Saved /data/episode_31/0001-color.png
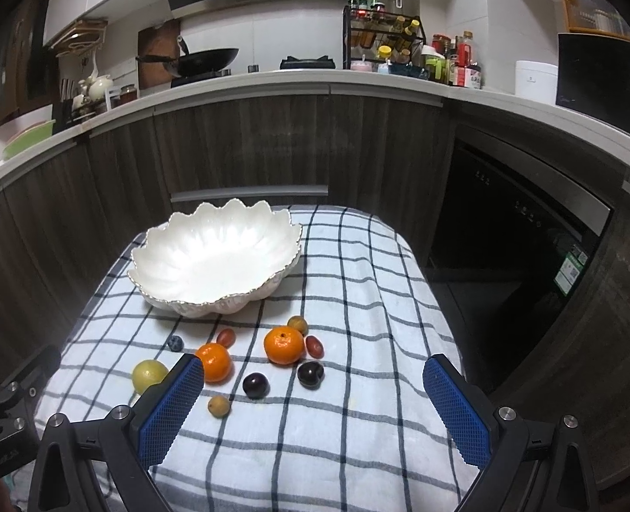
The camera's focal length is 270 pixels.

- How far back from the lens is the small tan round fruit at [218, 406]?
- About 9.0 inches
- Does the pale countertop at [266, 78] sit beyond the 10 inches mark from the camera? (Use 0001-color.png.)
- Yes
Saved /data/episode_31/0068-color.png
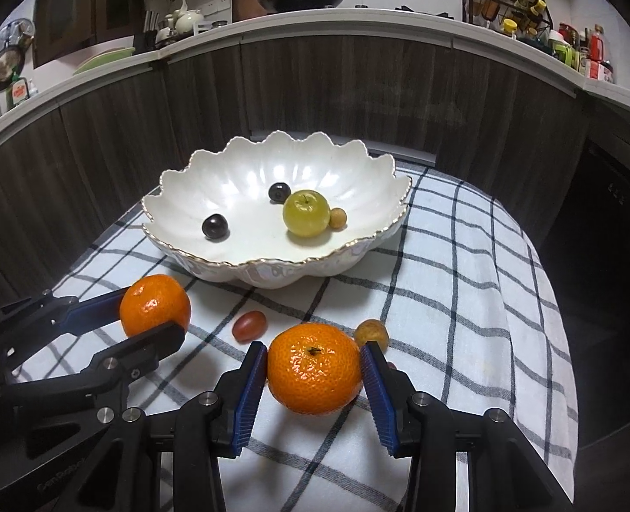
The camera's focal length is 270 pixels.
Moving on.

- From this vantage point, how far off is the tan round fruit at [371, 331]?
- About 7.0 inches
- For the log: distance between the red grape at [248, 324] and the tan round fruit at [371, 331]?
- About 3.6 inches
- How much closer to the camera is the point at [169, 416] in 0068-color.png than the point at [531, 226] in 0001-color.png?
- 13.5 inches
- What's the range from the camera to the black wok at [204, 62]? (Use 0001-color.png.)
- About 30.7 inches
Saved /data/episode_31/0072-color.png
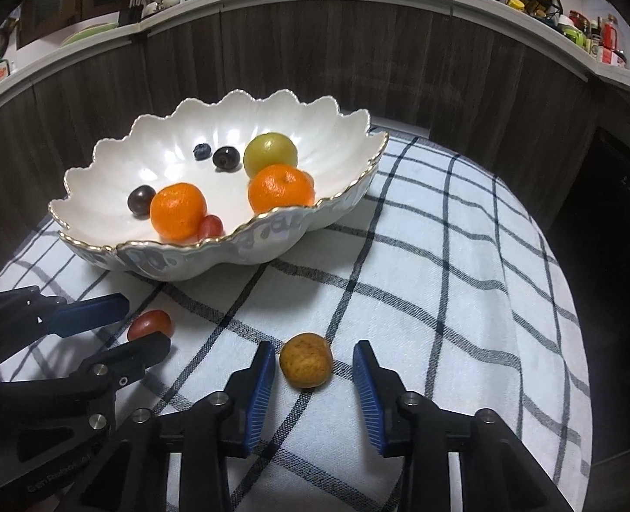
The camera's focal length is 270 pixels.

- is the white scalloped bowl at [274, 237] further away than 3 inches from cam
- Yes
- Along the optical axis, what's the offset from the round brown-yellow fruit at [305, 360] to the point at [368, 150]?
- About 3.2 inches
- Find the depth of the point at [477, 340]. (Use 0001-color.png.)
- About 24.6 inches
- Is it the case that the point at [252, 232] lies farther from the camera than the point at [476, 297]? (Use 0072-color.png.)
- No
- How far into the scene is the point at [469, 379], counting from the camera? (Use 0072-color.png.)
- About 4.6 inches
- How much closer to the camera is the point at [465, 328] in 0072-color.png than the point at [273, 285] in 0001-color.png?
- 8.0 inches
